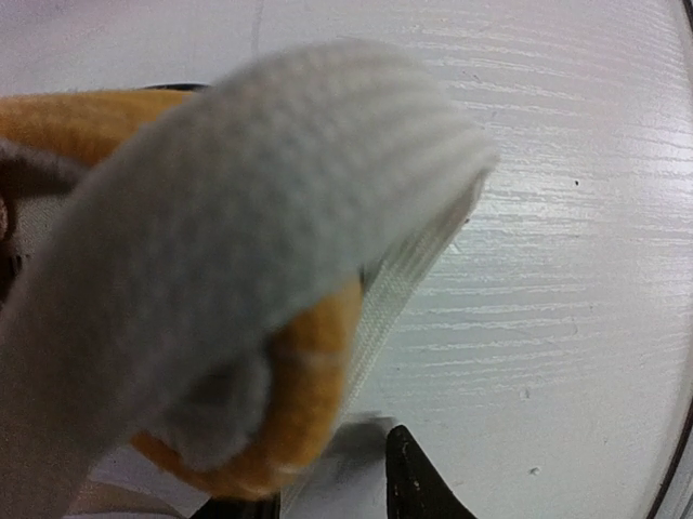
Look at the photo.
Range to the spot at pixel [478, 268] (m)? 0.090 m
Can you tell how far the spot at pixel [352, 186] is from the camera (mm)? 81 mm
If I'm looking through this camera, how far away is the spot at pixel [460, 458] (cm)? 9.5 cm
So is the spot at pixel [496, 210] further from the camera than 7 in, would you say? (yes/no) no
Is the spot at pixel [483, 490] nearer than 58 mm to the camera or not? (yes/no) no
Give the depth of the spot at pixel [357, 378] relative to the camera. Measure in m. 0.091 m
